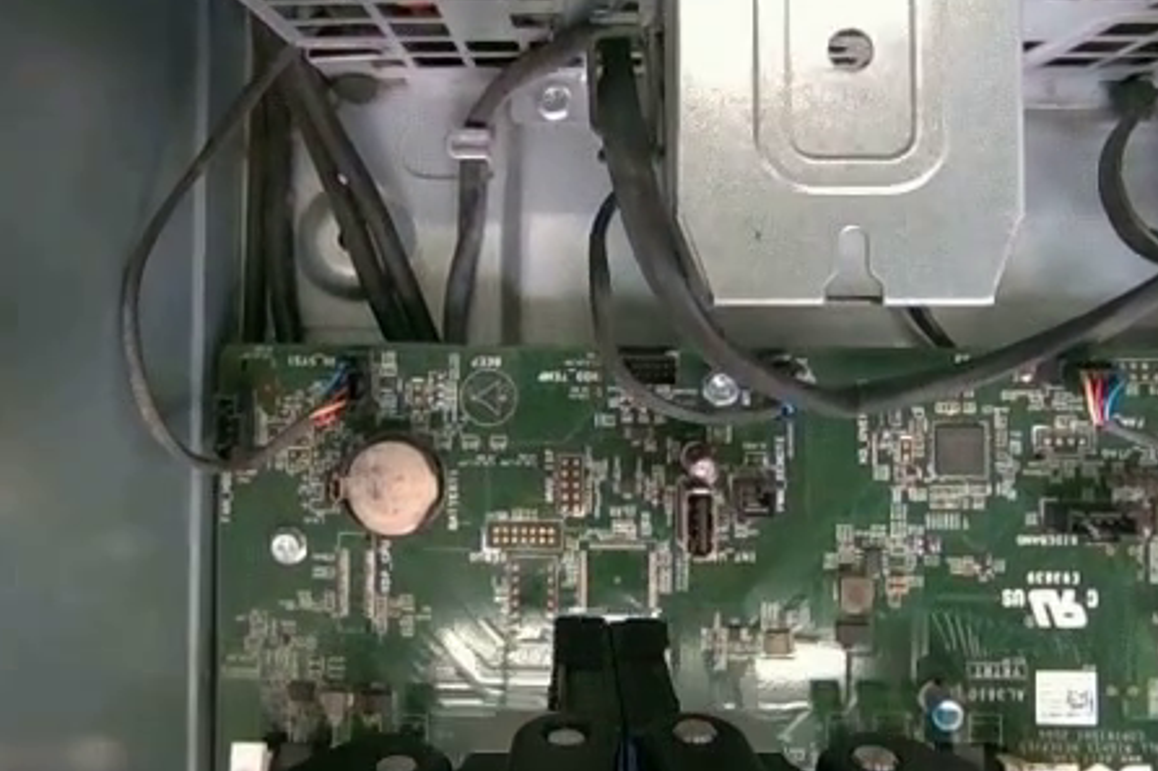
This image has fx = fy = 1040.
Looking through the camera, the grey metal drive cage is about 6 in away.
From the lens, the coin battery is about 9 in away.
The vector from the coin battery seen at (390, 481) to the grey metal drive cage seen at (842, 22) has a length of 5 in.
